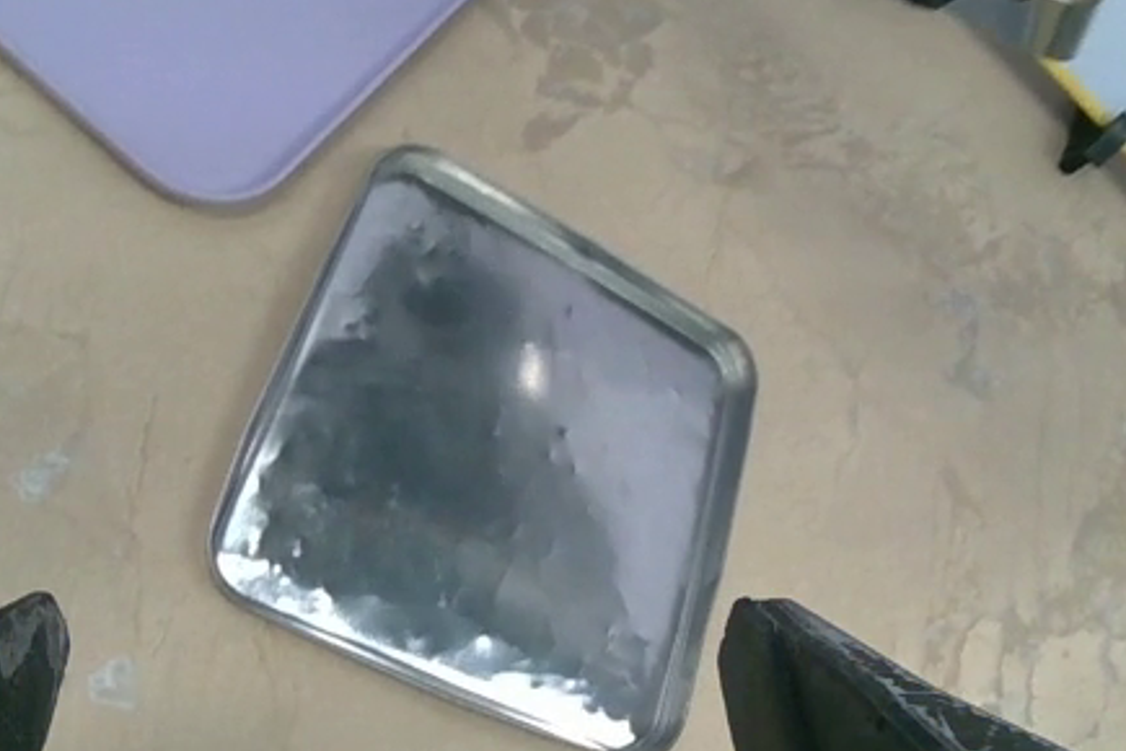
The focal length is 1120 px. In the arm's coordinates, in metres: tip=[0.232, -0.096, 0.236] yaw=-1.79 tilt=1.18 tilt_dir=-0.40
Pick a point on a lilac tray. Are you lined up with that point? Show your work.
Lilac tray: pixel (210, 40)
Going straight down, the gripper lands at: (153, 719)
Gap right in the picture ~ -0.004 m
Gap up in the picture ~ 0.243 m
Picture right, in the arm's axes = (cos(yaw), sin(yaw)) = (cos(-1.79), sin(-1.79)) = (-0.217, -0.976)
Picture up, in the arm's axes = (-sin(yaw), cos(yaw)) = (0.976, -0.217)
Move = gap right * picture right + gap up * picture up = -0.004 * (-0.217, -0.976) + 0.243 * (0.976, -0.217) = (0.238, -0.049) m
New position = tip + move = (0.232, -0.096) + (0.238, -0.049) = (0.470, -0.145) m
Length of the move = sqrt(0.238**2 + (-0.049)**2) = 0.243 m
Lined up (within 0.02 m)? 0.243 >= 0.02, so no
